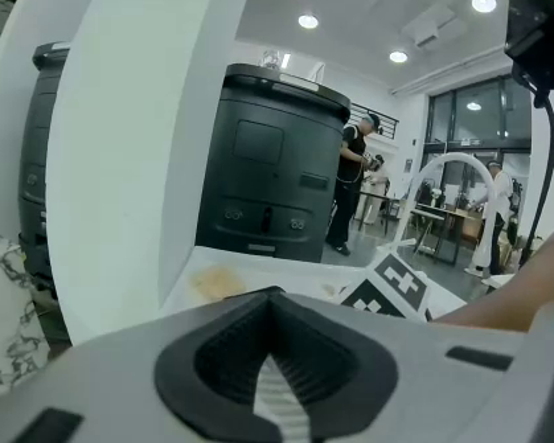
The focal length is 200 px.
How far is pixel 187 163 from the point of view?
0.295 m

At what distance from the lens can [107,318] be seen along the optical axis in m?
0.267

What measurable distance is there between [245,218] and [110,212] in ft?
1.509

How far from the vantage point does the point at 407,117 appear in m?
5.298

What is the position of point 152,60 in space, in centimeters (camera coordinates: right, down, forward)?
(-15.6, -19.9, 17.4)

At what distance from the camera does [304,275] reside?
0.476 metres

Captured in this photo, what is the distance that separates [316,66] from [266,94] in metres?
6.732

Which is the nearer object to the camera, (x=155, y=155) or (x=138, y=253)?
(x=155, y=155)

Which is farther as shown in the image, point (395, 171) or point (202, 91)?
point (395, 171)

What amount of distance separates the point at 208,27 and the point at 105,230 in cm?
32.8

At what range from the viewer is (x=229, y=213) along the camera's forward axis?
65.0 cm

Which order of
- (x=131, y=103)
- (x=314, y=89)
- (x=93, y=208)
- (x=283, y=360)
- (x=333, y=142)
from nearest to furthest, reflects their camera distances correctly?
(x=283, y=360) < (x=131, y=103) < (x=93, y=208) < (x=314, y=89) < (x=333, y=142)

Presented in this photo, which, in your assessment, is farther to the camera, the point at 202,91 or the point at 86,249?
the point at 202,91

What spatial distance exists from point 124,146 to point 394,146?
23.806 feet

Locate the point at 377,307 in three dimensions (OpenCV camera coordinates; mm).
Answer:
(84, 73, 154)

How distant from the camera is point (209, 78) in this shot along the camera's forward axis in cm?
28.6

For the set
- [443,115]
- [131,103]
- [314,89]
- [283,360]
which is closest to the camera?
[283,360]

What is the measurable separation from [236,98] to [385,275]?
632mm

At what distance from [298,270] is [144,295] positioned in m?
0.334

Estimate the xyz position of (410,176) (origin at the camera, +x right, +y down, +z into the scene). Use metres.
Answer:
(4.021, -1.261, 5.278)

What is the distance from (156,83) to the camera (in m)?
0.185

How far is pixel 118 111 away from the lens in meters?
0.186

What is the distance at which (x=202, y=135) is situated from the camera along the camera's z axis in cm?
34.8
